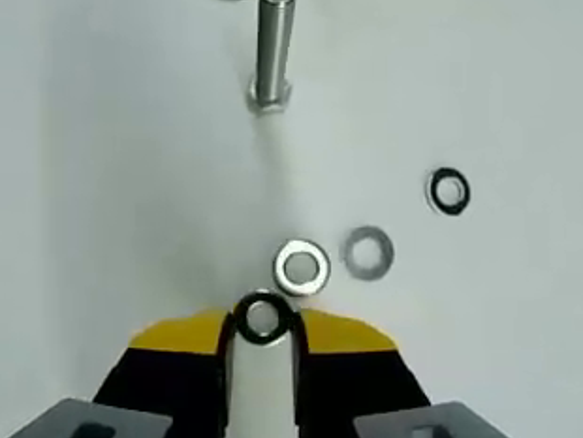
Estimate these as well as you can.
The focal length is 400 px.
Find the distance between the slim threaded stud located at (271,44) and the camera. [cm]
10.5cm

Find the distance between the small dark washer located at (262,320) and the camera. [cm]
13.5cm

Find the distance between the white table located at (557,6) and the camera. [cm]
17.9cm

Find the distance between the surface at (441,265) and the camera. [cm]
14.5cm

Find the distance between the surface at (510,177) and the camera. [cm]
15.5cm

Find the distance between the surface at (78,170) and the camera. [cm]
13.5cm

